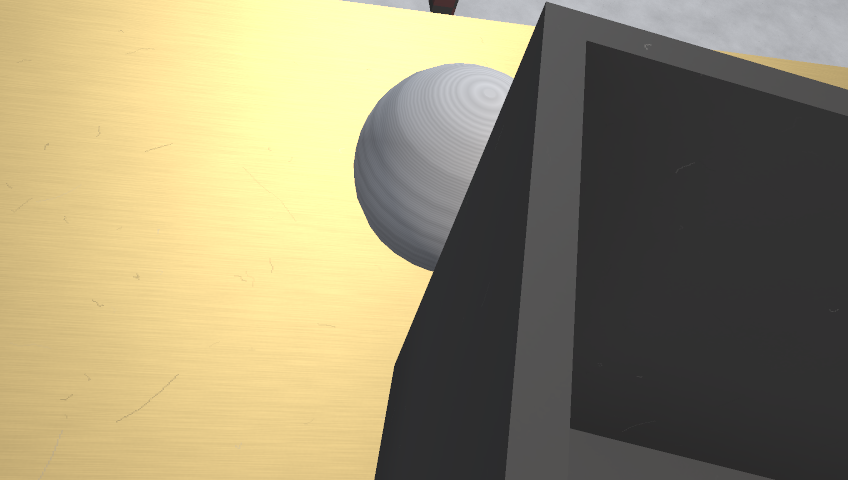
In the real scene, the surface at x=709, y=303 and the surface at x=737, y=7 are separated by 176.9 centimetres, point to point.
Measured from the camera, the farther of the surface at x=775, y=164 and the surface at x=657, y=341 is the surface at x=657, y=341.
Between the surface at x=737, y=7 and the surface at x=793, y=466, the object deeper in the scene is the surface at x=737, y=7.
Of the surface at x=709, y=303 and the surface at x=574, y=116, the camera is closer to the surface at x=574, y=116.
Seen from the camera, the surface at x=712, y=43 lies at a depth of 179.9 centimetres.
